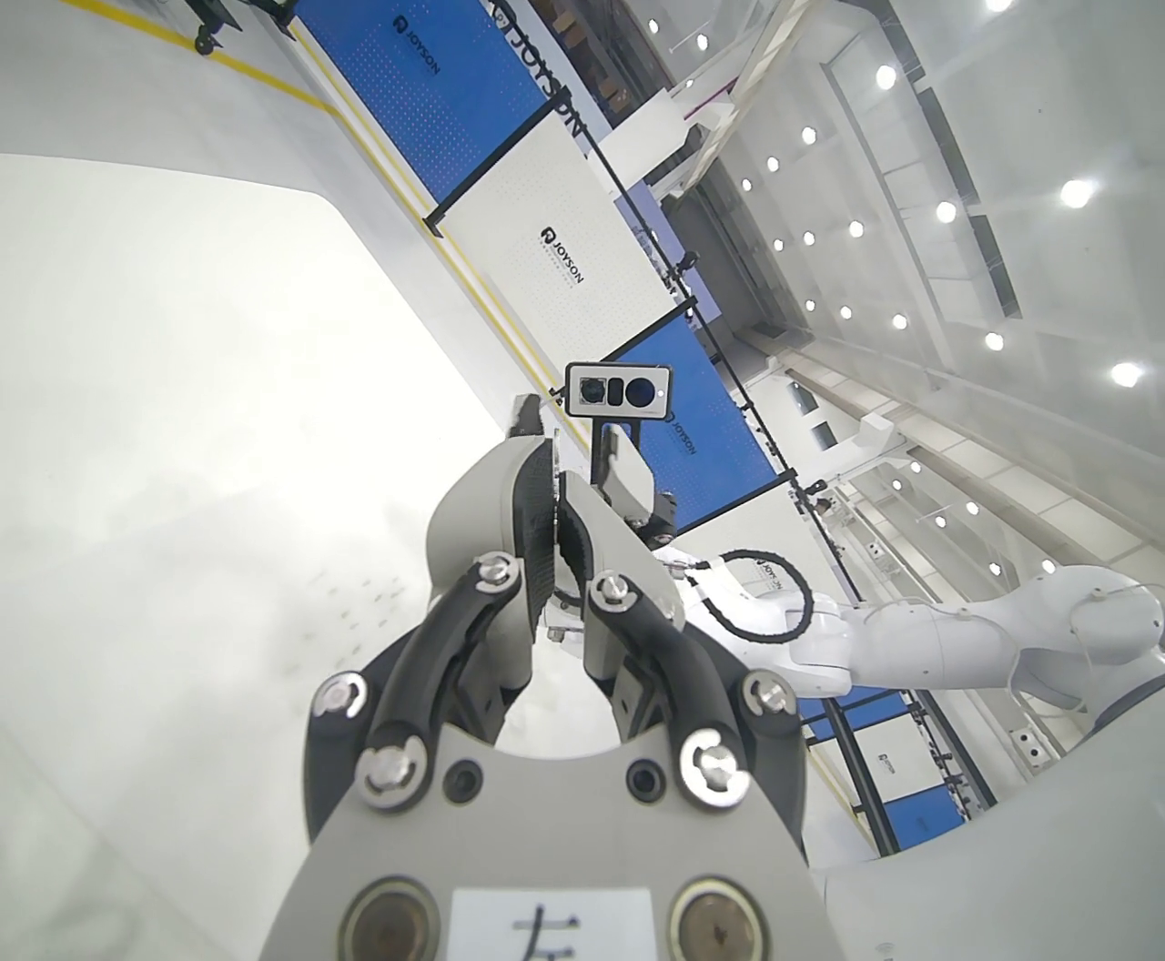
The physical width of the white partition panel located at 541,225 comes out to 0.886 metres.
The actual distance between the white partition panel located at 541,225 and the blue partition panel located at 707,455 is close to 1.862 metres.
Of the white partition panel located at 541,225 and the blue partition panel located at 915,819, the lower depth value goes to the white partition panel.
